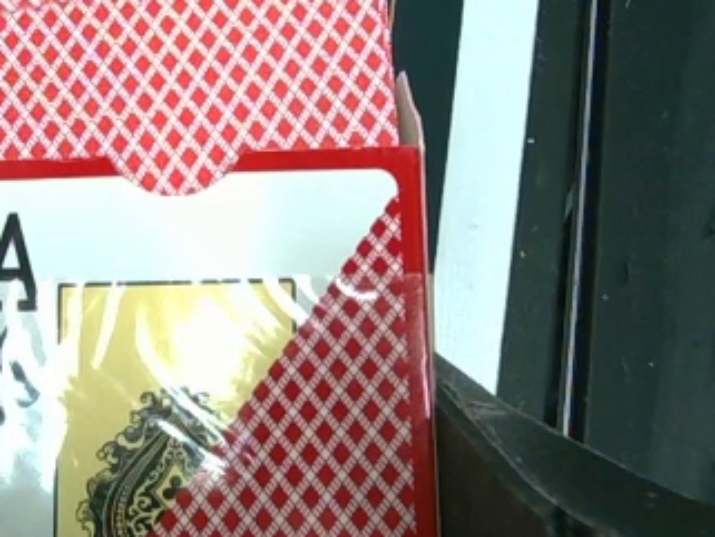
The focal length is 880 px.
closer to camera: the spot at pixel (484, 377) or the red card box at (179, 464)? The red card box at (179, 464).
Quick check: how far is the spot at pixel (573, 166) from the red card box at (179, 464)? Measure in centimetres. About 35 centimetres.
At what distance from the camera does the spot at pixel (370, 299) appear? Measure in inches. About 4 inches.
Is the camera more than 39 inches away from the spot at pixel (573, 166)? No.
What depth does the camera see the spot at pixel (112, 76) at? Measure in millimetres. About 119 millimetres.
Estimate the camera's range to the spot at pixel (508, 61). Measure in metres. About 0.42 metres.
